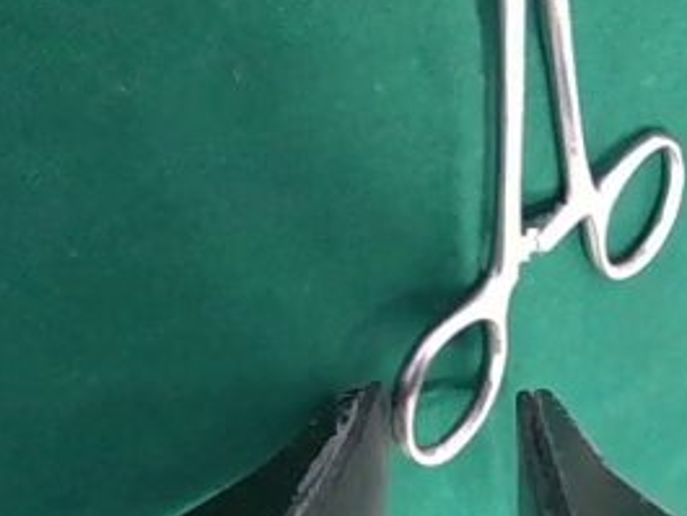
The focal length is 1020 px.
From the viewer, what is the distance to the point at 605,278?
17.8 centimetres

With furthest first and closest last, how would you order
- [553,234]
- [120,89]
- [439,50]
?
[553,234] > [439,50] > [120,89]

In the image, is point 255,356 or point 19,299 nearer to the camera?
point 19,299

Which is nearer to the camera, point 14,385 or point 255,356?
point 14,385

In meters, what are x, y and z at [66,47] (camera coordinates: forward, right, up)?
(0.094, -0.024, 0.018)

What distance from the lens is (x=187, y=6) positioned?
0.324 ft

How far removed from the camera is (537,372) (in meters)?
0.182

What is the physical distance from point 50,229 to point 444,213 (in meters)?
0.056

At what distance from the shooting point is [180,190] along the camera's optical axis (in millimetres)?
110

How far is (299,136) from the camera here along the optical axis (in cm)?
11.6

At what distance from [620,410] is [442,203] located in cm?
10.1

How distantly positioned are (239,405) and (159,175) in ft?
0.131

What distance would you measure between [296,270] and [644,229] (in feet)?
0.255

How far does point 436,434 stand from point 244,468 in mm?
39

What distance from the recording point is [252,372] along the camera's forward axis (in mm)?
134

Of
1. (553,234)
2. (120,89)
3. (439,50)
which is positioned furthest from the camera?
(553,234)

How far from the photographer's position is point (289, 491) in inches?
3.99

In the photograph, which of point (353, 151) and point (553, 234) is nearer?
point (353, 151)

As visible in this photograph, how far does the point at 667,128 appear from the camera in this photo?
0.532 ft

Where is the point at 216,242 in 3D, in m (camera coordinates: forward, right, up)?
(0.117, -0.014, 0.002)

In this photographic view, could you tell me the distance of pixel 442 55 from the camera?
0.122m

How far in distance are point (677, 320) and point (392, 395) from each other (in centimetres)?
8.3

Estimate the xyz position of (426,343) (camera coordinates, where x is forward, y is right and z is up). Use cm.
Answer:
(14.8, 1.2, -1.2)
